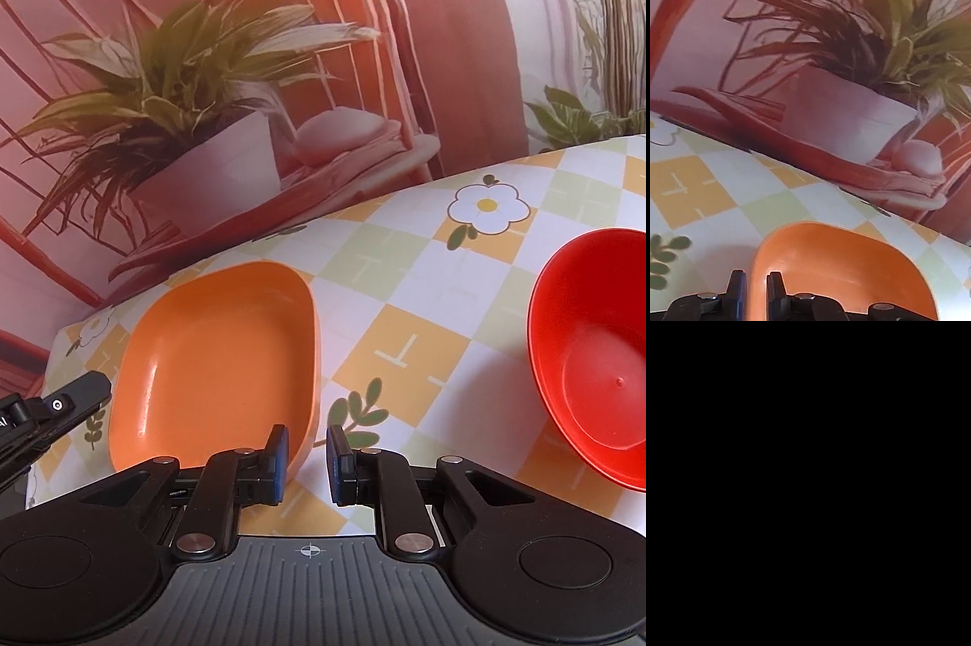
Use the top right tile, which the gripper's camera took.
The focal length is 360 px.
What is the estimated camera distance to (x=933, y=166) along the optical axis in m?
0.419

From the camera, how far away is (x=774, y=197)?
10.53 inches

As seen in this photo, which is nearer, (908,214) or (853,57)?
(853,57)

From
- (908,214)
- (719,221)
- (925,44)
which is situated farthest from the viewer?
(908,214)

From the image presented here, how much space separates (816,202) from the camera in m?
0.289

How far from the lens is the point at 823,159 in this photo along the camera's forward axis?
0.370 metres

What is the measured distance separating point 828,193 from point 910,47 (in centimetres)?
14.3

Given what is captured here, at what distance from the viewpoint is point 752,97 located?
31.8 centimetres

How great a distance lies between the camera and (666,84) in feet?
0.951

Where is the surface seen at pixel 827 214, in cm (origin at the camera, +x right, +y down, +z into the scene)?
(1.4, 4.1, 28.4)

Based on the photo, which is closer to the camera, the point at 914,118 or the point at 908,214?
the point at 914,118

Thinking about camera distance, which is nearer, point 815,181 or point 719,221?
point 719,221

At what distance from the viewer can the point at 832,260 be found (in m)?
0.213

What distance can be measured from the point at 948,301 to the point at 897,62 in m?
0.209

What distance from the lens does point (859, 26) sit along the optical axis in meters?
0.269

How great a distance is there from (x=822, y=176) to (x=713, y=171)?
15.1 centimetres

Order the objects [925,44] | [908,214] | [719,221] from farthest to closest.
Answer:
[908,214] → [925,44] → [719,221]

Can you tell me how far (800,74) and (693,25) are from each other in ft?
0.324

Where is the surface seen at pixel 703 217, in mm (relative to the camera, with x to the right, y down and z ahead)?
(-67, 36, 221)

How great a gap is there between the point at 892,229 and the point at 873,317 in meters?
0.236

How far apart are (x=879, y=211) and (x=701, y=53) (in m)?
0.206

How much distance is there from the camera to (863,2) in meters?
0.251

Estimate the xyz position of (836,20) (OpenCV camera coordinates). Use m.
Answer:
(0.022, -0.106, 0.263)
